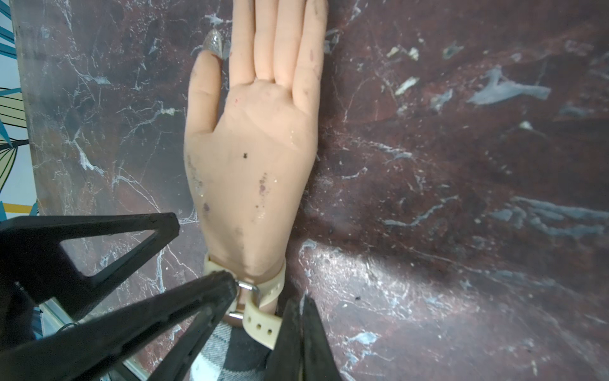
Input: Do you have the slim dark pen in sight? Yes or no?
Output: No.
Input: Looking at this photo, what's the depth of the point at <456, 148>? [inches] No need to be exact.
Output: It's about 4 in away.
Input: Can the camera see the small metal buckle right now? Yes or no?
Output: Yes.
